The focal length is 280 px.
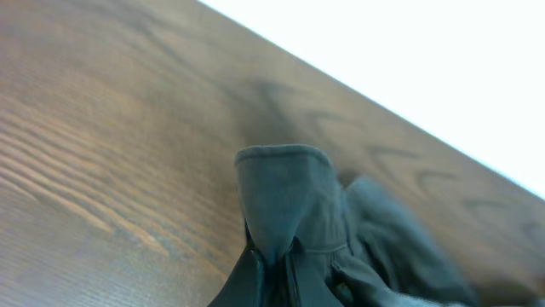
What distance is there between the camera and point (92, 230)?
0.27 metres

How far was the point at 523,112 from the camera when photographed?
40.7cm

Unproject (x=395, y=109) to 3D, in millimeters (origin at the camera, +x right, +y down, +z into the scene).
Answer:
(213, -79, 487)

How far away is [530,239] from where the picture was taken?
19.39 inches

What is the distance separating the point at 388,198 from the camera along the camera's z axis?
412 mm

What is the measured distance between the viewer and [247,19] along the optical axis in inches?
17.11

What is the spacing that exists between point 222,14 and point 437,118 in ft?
1.30

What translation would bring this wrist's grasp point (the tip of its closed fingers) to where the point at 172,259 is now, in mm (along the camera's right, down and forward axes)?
(-105, 76, 191)

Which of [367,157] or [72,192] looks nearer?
[72,192]

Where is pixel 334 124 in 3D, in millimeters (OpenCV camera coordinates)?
(93, -47, 431)

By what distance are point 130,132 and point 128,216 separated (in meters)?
0.10

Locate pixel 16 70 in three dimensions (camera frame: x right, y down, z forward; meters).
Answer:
(-0.285, -0.092, 0.302)

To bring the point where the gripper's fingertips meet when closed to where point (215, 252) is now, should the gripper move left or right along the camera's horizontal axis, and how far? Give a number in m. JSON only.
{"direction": "left", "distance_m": 0.064}

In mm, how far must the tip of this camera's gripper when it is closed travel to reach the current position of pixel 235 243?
233

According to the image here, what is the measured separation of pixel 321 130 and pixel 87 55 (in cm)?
32.3

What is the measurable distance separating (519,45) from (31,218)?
0.57 m

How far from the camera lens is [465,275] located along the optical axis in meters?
0.41

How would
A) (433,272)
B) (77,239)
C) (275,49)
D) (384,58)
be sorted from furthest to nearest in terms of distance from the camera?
(275,49) → (384,58) → (433,272) → (77,239)

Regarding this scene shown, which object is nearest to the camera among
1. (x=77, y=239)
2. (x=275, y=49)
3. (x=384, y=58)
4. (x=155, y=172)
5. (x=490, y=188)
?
(x=77, y=239)

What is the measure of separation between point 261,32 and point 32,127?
0.33 m

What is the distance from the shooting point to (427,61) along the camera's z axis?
39.2 centimetres

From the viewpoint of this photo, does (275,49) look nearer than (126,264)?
No

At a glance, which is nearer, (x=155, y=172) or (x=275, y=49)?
(x=155, y=172)

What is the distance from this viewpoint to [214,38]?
413 mm

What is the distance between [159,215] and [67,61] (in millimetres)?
215

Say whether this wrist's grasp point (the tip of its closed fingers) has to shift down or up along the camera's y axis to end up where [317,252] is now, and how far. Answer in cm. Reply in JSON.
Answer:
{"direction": "down", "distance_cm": 7.9}

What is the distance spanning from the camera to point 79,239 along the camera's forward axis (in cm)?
26.5
